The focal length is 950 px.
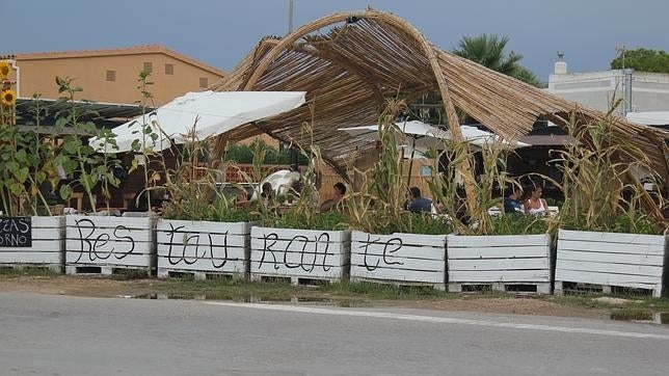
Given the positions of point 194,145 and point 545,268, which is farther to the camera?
point 194,145

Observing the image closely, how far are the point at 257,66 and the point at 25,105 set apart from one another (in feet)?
21.6

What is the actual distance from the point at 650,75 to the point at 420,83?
2399 centimetres

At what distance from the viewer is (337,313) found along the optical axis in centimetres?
1039

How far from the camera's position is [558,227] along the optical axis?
1198cm

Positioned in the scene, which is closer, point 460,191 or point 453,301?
point 453,301

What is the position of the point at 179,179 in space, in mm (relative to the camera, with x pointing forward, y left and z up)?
(13781, 2252, 128)

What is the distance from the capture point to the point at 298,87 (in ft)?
63.9

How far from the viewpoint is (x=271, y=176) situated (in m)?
20.5

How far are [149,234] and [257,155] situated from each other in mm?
1883

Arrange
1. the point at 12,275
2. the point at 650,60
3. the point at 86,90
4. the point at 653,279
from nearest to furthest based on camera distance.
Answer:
1. the point at 653,279
2. the point at 12,275
3. the point at 86,90
4. the point at 650,60

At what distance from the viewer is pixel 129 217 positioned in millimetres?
13625

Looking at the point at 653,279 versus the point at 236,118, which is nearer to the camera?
the point at 653,279

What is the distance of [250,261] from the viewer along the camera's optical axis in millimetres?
12953

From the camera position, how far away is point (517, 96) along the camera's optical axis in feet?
48.1

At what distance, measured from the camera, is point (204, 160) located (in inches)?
784

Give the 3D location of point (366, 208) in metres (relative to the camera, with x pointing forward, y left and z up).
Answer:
(12.69, -0.42, -0.27)

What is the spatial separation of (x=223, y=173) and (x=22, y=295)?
4243 mm

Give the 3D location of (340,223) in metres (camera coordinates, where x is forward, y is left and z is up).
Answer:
(12.84, -0.08, -0.48)

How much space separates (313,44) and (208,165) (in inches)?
124

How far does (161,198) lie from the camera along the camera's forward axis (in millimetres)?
19844

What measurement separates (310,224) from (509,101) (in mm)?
3889

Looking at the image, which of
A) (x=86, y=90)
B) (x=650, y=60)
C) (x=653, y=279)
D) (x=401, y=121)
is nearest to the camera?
(x=653, y=279)
